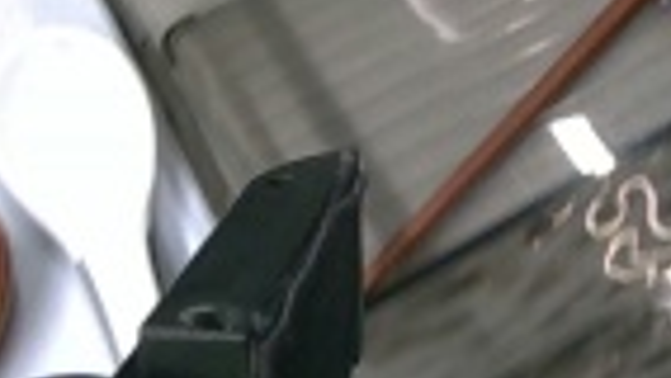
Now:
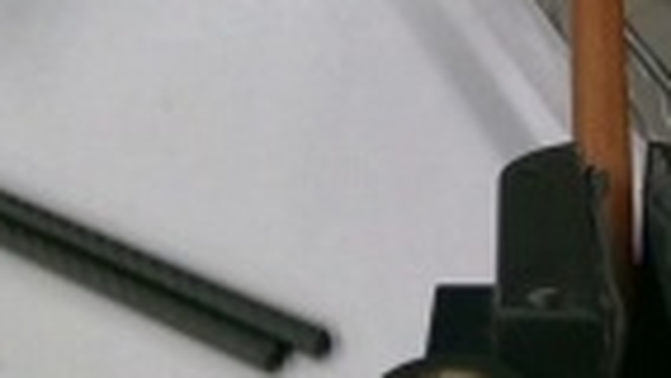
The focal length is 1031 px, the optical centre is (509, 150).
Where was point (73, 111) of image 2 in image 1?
out of view
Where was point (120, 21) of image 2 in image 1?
out of view
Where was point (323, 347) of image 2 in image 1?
out of view
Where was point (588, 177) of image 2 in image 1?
on the gripper
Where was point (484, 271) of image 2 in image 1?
out of view
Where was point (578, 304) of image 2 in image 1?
on the gripper
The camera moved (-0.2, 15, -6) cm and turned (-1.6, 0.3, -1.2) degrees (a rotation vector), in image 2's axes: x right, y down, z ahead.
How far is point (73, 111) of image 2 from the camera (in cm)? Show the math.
Same point in image 1: out of view, so can't triangulate
Estimated depth ≈ 24.9 cm
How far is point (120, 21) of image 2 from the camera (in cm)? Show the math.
Same point in image 1: out of view, so can't triangulate
Estimated depth ≈ 26.3 cm
